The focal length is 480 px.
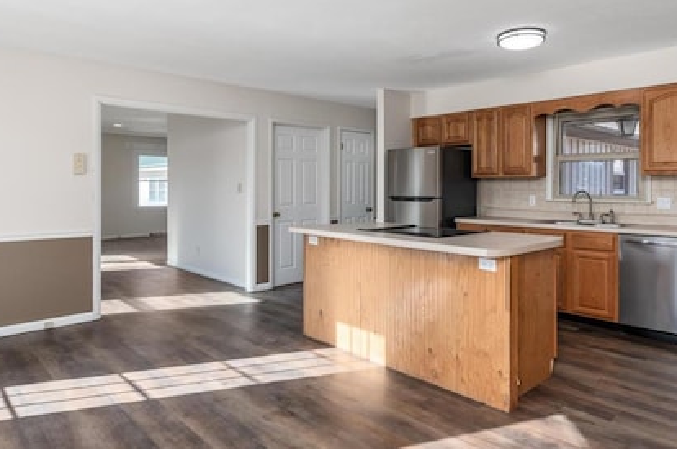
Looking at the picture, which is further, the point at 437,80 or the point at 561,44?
the point at 437,80

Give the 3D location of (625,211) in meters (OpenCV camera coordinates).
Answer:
(2.68, -0.12, 4.22)

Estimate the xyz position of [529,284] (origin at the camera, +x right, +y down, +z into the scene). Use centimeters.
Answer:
(113, 35, 275)

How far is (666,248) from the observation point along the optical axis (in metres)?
3.48

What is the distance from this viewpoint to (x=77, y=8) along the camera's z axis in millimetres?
3203

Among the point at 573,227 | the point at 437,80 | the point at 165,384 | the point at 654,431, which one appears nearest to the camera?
the point at 654,431

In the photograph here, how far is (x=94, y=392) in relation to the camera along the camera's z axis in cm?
315

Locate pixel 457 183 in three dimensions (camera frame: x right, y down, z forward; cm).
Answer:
(132, -45, 517)

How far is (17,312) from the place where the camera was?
4.41 metres

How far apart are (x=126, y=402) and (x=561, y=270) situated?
344cm

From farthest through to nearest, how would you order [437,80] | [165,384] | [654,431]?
1. [437,80]
2. [165,384]
3. [654,431]

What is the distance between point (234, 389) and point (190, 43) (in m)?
2.62

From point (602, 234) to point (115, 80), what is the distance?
181 inches

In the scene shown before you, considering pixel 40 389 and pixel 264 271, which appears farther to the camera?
pixel 264 271

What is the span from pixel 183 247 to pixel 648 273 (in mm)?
5949

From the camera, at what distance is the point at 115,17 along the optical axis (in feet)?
11.0

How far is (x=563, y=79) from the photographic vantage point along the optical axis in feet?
14.2

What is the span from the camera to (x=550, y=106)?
4.46 meters

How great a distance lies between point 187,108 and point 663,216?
4.71 metres

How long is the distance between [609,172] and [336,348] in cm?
302

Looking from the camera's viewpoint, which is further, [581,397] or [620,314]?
[620,314]

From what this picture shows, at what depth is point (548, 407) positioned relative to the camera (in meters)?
2.63

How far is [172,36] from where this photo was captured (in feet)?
12.3
